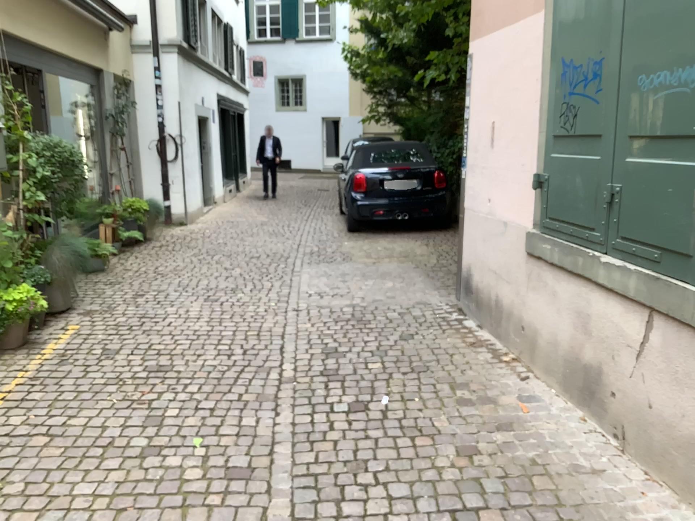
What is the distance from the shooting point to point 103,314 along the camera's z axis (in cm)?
489

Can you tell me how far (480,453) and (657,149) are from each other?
1563 millimetres

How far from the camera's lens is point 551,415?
10.2ft

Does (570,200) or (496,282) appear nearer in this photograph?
(570,200)

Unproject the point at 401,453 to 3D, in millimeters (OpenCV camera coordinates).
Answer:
(287, 920, 2791)

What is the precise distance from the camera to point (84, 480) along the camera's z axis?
2.57 m

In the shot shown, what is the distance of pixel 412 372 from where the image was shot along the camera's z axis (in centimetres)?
375

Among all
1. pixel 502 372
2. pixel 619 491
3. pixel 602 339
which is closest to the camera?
pixel 619 491

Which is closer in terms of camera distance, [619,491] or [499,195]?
[619,491]

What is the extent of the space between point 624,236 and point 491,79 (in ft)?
6.32

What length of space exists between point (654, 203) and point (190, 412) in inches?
99.6

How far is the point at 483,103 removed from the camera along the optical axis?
4.34 meters

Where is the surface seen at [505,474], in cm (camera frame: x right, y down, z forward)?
(72, 95, 258)

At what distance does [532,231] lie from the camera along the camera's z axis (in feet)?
11.9

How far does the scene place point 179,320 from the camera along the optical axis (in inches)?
188

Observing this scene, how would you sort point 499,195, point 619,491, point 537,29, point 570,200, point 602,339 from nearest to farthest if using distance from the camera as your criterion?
1. point 619,491
2. point 602,339
3. point 570,200
4. point 537,29
5. point 499,195

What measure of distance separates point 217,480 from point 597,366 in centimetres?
192

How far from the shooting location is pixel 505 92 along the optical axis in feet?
12.9

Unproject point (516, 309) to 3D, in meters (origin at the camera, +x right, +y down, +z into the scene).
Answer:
(1.17, 0.33, 3.92)

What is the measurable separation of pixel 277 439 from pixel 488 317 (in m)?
2.13

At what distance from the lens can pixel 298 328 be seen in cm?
467

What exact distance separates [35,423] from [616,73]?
3.37 m

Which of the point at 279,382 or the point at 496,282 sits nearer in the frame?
the point at 279,382
